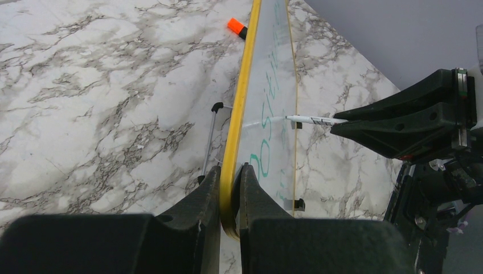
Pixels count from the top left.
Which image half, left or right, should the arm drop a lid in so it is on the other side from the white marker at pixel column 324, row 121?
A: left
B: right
A
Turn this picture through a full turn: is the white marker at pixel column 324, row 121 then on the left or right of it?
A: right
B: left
A
